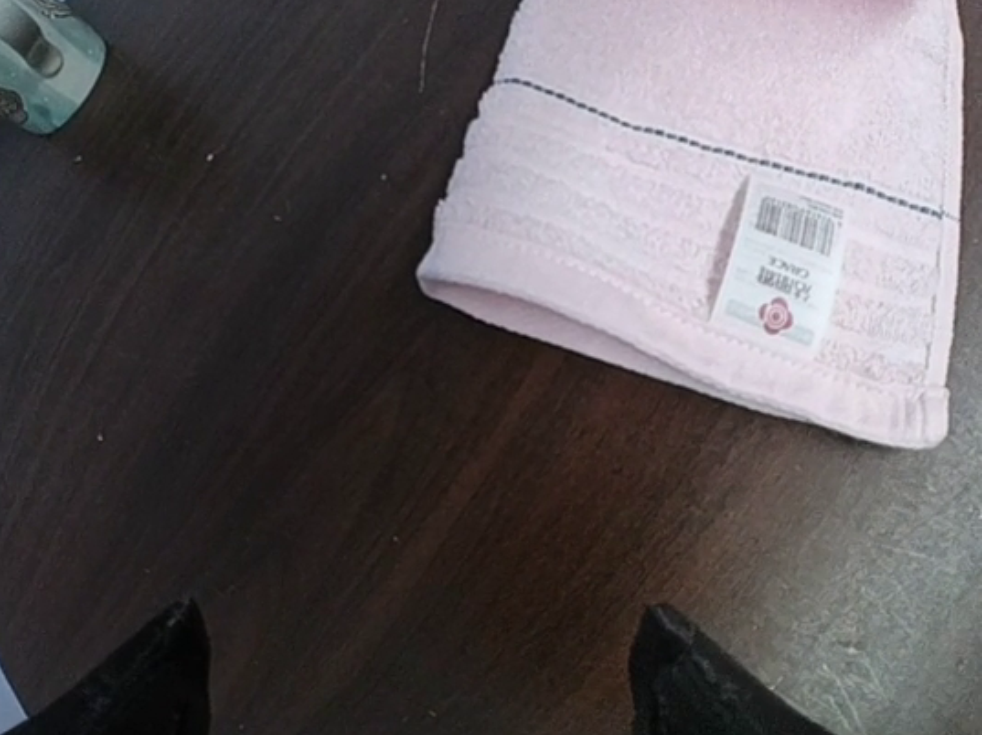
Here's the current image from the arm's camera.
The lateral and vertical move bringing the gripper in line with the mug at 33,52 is 203 millimetres to the left and 111 millimetres up.
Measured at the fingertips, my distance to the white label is 123 millimetres.
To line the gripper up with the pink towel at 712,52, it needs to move 96 millimetres to the right.
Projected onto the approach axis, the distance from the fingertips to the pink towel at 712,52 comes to 132 millimetres.
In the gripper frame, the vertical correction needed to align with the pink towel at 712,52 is 98 millimetres up.
